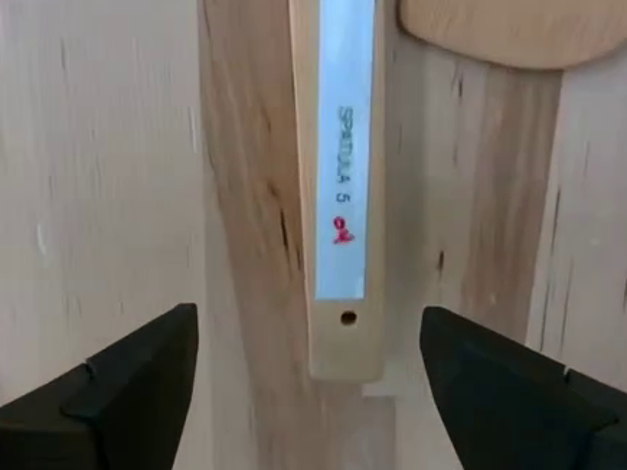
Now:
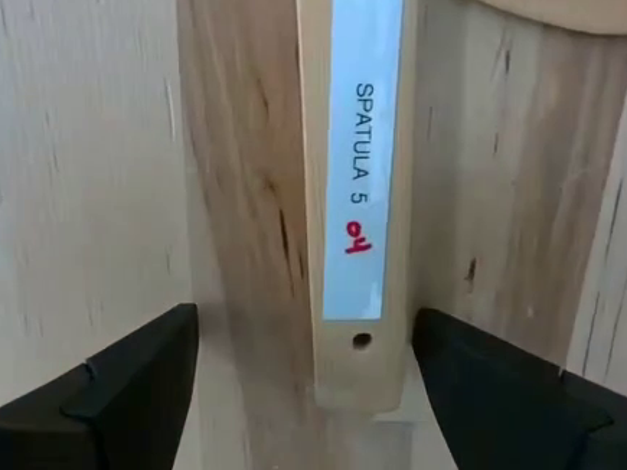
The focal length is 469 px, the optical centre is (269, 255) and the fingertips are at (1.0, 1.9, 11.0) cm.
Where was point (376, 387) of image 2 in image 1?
[361, 359]
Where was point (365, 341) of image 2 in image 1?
[351, 318]
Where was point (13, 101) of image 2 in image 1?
[67, 122]
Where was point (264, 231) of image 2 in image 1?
[267, 227]
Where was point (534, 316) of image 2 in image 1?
[496, 302]
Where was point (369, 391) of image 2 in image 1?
[355, 363]
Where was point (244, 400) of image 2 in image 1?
[250, 375]
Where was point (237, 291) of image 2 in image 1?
[244, 277]
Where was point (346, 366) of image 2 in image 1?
[335, 341]
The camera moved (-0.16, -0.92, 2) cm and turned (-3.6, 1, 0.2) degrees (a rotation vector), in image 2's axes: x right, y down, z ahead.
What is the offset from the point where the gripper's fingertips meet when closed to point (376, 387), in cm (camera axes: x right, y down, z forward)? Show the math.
Same point in image 1: (361, 359)
Lens distortion: small
Without the rotation = (361, 359) rotated by (3.6, -1, -0.2) degrees = (352, 328)
Shift in y = 328 - 387 = -59 px
Pixels from centre = 328 - 255 = 73 px
Depth = (focal length × move down - pixels from centre × move ahead) / shift = (469 × (-0.92) - 73 × 2) / (-59) = (-431.48 - 146) / (-59) = -577.48 / (-59) = 9.8 cm
Right of the camera = (x - centre x) × depth / focal length = (376 - 269) × 9.8 / 469 = 2.2 cm
Down from the camera = (y - centre y) × depth / focal length = (387 - 255) × 9.8 / 469 = 2.8 cm
From the fingertips = (right, down, depth) - fingertips = (2.2, 2.8, 9.8) - (1.0, 1.9, 11.0) = (1.2, 0.9, -1.2) cm
Would closing now pinch that exact spot? yes
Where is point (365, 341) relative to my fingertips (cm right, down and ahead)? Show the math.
Same point in image 1: (351, 318)
Lens distortion: small
Without the rotation = (351, 318) rotated by (3.6, -1, -0.2) degrees = (342, 288)
Shift in y = 288 - 341 = -53 px
Pixels from centre = 288 - 255 = 33 px
Depth = (focal length × move down - pixels from centre × move ahead) / shift = (469 × (-0.92) - 33 × 2) / (-53) = (-431.48 - 66) / (-53) = -497.48 / (-53) = 9.4 cm
Right of the camera = (x - centre x) × depth / focal length = (365 - 269) × 9.4 / 469 = 1.9 cm
Down from the camera = (y - centre y) × depth / focal length = (341 - 255) × 9.4 / 469 = 1.7 cm
From the fingertips = (right, down, depth) - fingertips = (1.9, 1.7, 9.4) - (1.0, 1.9, 11.0) = (0.9, -0.2, -1.6) cm
Would closing now pinch that exact spot? yes
